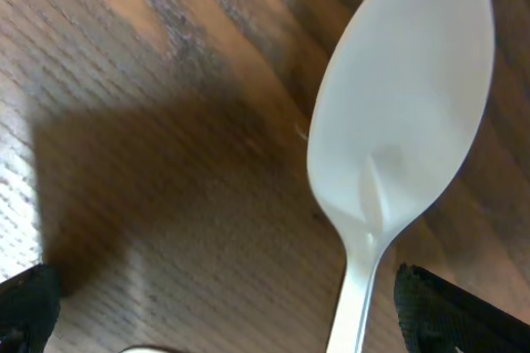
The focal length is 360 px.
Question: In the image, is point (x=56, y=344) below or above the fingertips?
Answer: Below.

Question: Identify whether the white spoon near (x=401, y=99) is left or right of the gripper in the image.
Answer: Right.

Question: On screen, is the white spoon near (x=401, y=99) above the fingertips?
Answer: Yes.

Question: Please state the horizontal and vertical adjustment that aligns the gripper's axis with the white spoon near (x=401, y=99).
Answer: Right by 4.0 cm, then up by 4.9 cm.

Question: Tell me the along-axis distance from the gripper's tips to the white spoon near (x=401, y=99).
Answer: ~0.6 cm.

